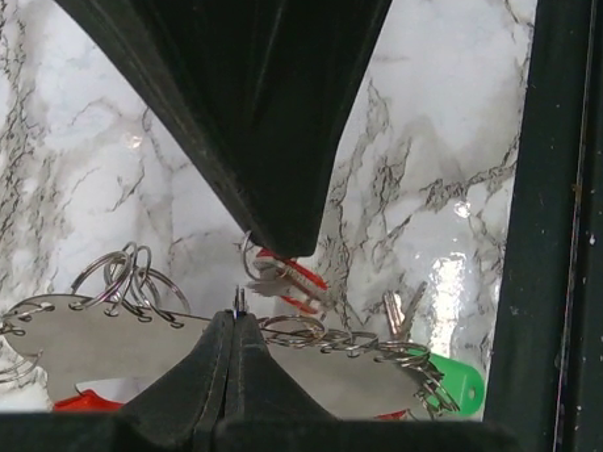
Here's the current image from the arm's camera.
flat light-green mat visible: NO.
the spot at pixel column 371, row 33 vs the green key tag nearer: The spot at pixel column 371, row 33.
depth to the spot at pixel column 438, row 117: 28.4 cm.
